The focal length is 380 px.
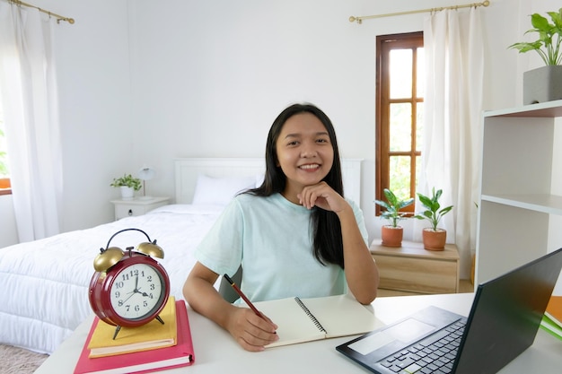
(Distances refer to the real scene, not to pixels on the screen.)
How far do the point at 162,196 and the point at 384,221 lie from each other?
2.35m

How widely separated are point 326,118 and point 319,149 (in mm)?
140

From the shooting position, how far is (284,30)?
3.62m

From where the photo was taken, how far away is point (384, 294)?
288 cm

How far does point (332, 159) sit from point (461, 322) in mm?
540

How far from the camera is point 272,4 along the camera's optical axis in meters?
3.64

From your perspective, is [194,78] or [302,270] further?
[194,78]

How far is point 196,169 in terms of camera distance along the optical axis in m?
3.95

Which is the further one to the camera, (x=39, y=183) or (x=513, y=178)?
(x=39, y=183)

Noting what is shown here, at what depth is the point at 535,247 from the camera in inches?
48.6

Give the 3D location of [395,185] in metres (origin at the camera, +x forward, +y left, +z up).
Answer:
(3.51, -1.06, 0.02)

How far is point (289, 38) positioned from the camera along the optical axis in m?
3.60

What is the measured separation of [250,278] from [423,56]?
292cm

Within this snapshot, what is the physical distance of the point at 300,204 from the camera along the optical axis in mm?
1175

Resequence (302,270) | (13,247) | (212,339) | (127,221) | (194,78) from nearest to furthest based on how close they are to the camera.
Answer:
1. (212,339)
2. (302,270)
3. (13,247)
4. (127,221)
5. (194,78)

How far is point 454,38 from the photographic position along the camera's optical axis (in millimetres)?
3047

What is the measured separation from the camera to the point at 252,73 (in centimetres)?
375

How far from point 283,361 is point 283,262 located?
1.27 ft

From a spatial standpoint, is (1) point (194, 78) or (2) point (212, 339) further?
(1) point (194, 78)

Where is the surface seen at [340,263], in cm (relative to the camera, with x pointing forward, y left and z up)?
(111, -18, -22)

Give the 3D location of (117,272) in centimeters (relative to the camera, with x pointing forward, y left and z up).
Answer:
(74, 32, -17)

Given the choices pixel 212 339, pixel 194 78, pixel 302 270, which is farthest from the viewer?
pixel 194 78

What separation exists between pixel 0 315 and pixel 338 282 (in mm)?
1933
